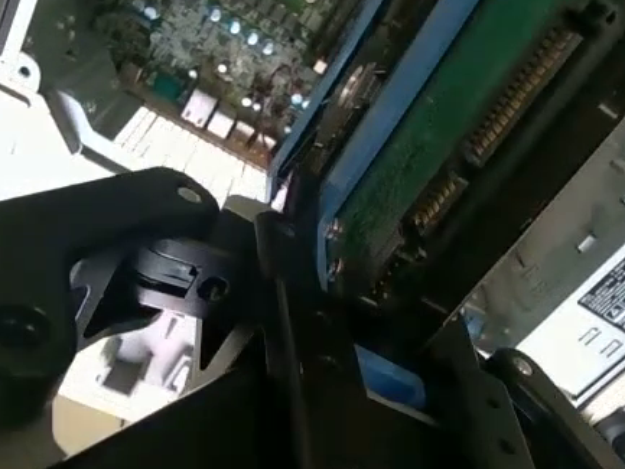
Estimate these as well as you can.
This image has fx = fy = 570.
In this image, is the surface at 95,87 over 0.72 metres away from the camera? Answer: No.
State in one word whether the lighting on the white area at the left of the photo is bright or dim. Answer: bright
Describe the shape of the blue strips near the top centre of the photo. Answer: long, straight and narrow
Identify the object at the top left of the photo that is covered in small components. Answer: a circuit board
